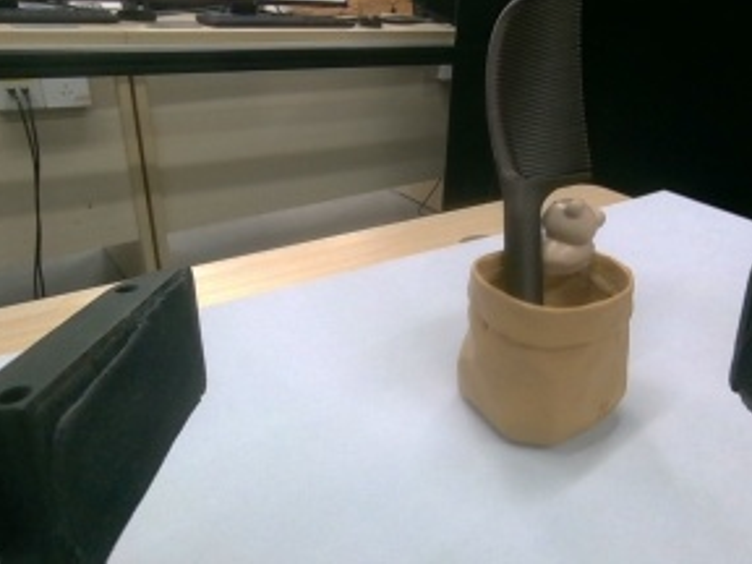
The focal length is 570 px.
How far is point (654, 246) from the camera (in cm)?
48.6
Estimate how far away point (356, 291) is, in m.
0.39
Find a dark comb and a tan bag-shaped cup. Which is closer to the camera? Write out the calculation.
Dark comb: at (536, 105), depth: about 27.6 cm
Tan bag-shaped cup: at (544, 353), depth: about 23.9 cm
Comparison: 23.9 < 27.6
Closer: tan bag-shaped cup
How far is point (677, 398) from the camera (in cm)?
30.5
